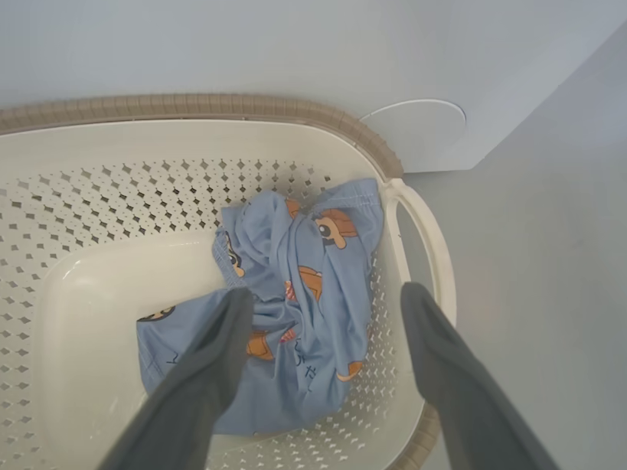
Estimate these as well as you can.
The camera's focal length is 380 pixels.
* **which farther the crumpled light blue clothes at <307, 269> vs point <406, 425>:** The crumpled light blue clothes at <307, 269>.
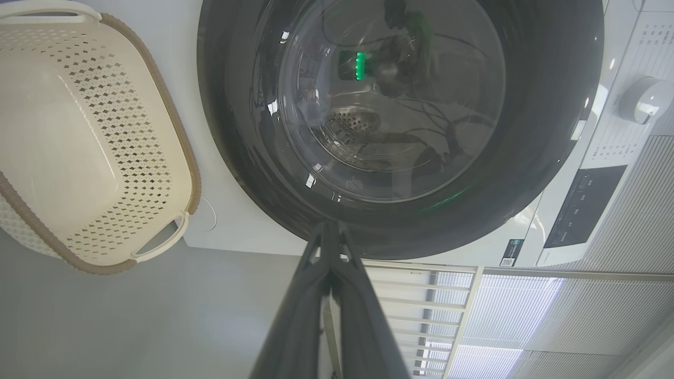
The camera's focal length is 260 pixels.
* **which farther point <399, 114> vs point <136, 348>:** Point <136, 348>.
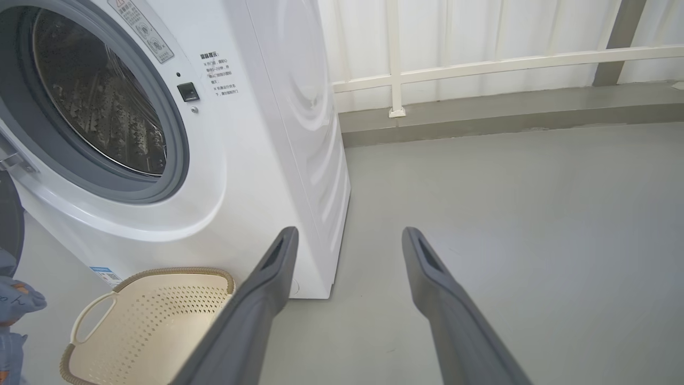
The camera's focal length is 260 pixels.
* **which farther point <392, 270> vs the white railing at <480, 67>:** The white railing at <480, 67>.
